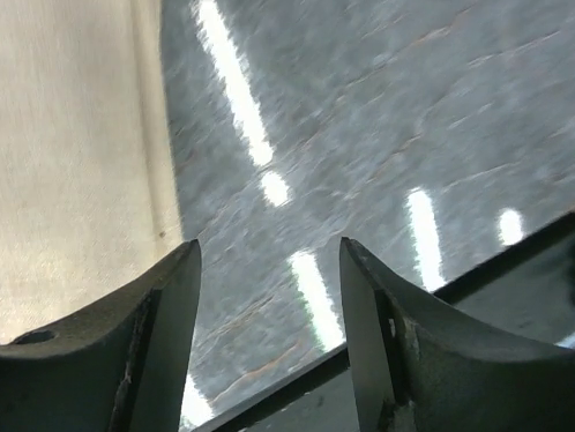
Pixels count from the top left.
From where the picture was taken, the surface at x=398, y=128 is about 244 mm away.
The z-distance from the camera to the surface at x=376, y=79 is 225 mm.
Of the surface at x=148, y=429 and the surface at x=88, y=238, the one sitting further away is the surface at x=88, y=238.
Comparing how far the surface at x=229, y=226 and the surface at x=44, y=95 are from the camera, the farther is the surface at x=229, y=226.
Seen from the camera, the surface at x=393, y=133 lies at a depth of 244 mm.
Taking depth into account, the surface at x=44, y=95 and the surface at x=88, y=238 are 65 mm apart.
